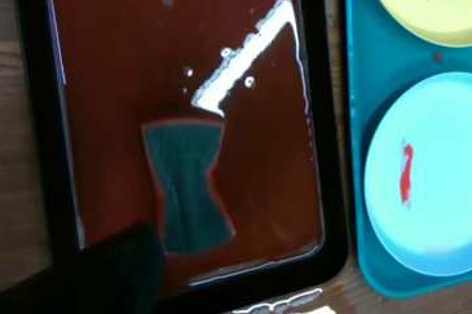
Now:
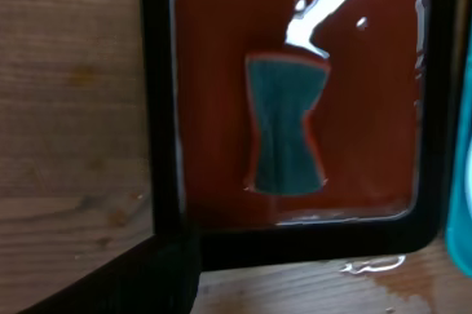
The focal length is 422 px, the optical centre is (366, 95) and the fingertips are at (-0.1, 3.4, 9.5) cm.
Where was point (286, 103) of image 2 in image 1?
[186, 162]
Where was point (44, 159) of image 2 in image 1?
out of view
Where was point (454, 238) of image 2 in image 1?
[366, 264]
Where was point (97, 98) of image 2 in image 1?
out of view
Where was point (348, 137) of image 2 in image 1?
[252, 186]
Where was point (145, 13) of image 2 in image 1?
[32, 98]
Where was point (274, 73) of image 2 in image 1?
[171, 136]
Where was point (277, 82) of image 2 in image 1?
[175, 144]
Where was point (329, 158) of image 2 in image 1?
[235, 208]
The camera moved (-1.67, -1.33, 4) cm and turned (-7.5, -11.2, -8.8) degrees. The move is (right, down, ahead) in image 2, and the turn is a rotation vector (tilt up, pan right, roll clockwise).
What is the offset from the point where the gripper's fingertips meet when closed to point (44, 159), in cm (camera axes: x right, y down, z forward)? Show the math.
Match in image 1: out of view, so can't triangulate
Depth by eye: about 26.8 cm
Right of the camera: about -20.7 cm
Down from the camera: about 4.1 cm
From the fingertips = (right, down, depth) - fingertips = (-20.7, 4.1, 26.8) - (-0.1, 3.4, 9.5) = (-20.6, 0.7, 17.3) cm
Is that point where the fingertips would close? no
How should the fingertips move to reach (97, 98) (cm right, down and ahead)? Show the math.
Match in image 1: out of view, so can't triangulate
Depth by eye: about 26.8 cm
Right of the camera: about -17.3 cm
Down from the camera: about 0.2 cm
From the fingertips = (right, down, depth) - fingertips = (-17.3, 0.2, 26.8) - (-0.1, 3.4, 9.5) = (-17.2, -3.2, 17.3) cm
Is that point where the fingertips would close? no
